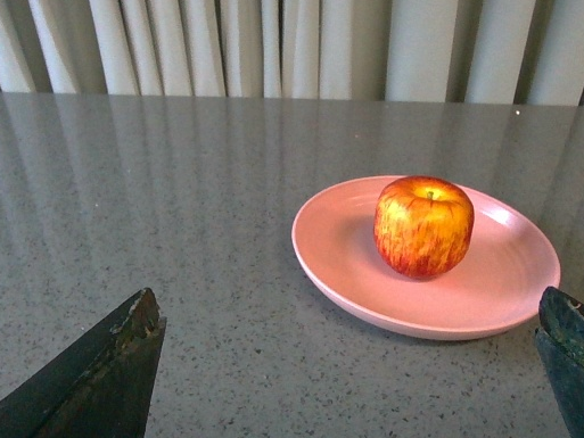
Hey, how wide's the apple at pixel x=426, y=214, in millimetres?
67 millimetres
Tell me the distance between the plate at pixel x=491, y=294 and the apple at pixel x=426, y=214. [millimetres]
80 millimetres
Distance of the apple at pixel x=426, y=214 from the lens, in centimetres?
30.1 centimetres
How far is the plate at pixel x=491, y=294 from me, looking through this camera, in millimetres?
322 millimetres
